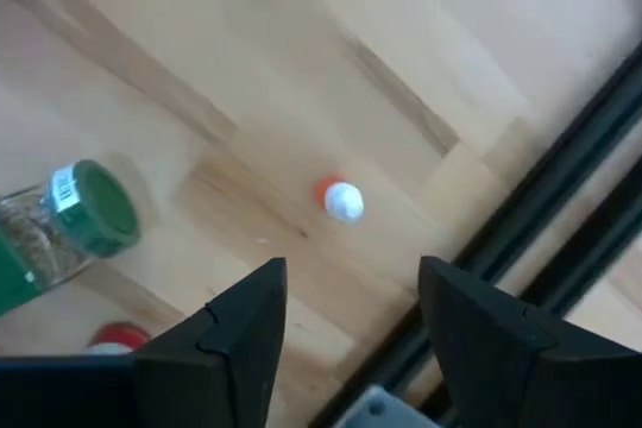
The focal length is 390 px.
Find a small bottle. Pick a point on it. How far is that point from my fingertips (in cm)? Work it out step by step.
Where the fingertips would meet: at (361, 277), depth ≈ 10.9 cm
Small bottle: at (26, 241), depth ≈ 15.3 cm
Forward = object depth - fingertip depth = 15.3 - 10.9 = 4.4 cm
Right of the fingertips ≈ -13.0 cm
Down from the fingertips ≈ -0.6 cm
Straight-line distance = sqrt(forward^2 + right^2 + down^2) = sqrt(4.4^2 + (-13.0)^2 + (-0.6)^2) = 13.7 cm
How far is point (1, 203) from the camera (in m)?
0.15
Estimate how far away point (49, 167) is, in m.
0.19
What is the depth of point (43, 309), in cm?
20.1
